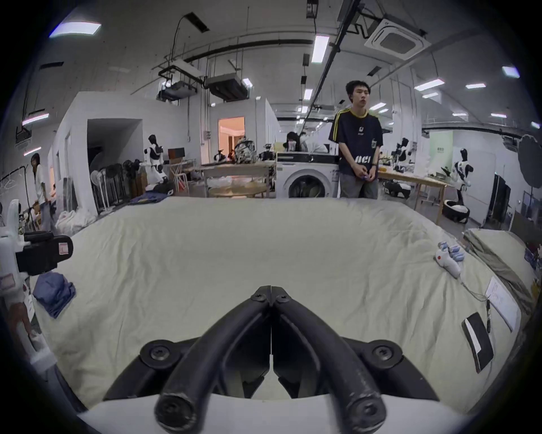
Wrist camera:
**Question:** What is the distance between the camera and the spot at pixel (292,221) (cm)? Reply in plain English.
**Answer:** That's 65.8 cm.

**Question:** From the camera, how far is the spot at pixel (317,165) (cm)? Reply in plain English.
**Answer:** Around 134.3 cm.

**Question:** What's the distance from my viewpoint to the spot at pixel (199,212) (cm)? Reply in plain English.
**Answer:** Estimated at 74.9 cm.

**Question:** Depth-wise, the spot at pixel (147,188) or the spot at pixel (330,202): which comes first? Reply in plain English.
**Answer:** I'd say the spot at pixel (330,202).

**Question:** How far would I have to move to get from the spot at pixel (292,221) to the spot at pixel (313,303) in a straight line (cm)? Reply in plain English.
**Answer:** Looks like 40.1 cm.

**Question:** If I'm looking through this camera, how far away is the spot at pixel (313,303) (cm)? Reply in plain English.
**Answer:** Estimated at 29.1 cm.

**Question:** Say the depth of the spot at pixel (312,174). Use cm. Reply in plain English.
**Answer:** Estimated at 138.8 cm.

